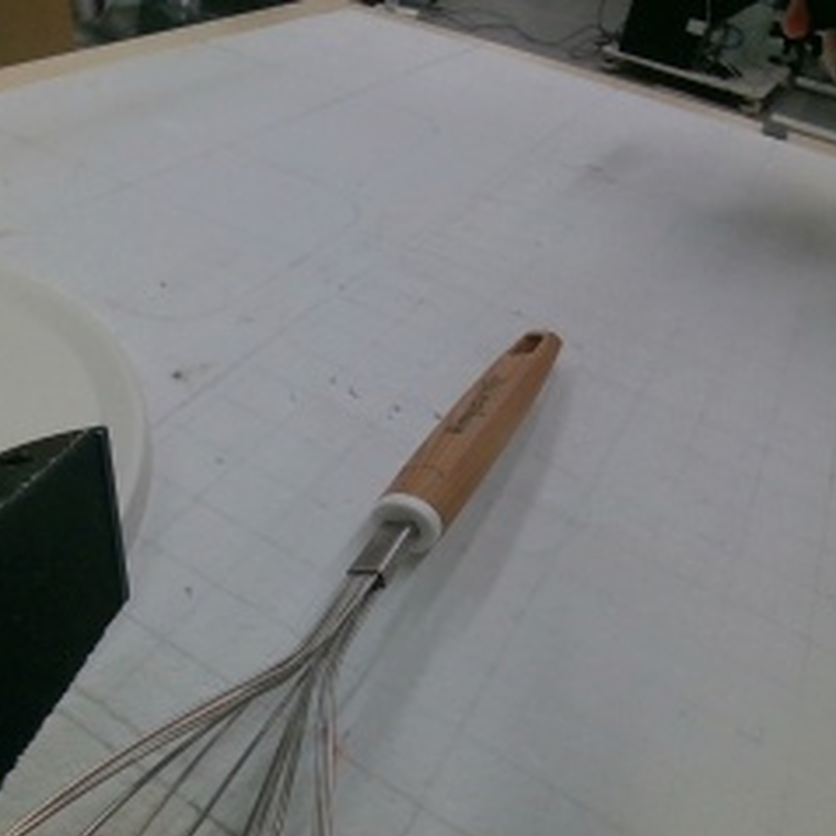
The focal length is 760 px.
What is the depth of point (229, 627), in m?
0.19
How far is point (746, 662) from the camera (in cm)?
20.3
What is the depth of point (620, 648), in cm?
20.0
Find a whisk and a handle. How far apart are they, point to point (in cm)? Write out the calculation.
Whisk: pixel (183, 778), depth ≈ 15.9 cm
Handle: pixel (442, 473), depth ≈ 20.6 cm
Difference across the image ≈ 8.3 cm
Depth difference = 20.6 - 15.9 = 4.7 cm
Total distance = √(difference across the image² + depth difference²) = √(8.3² + 4.7²) = 9.5 cm
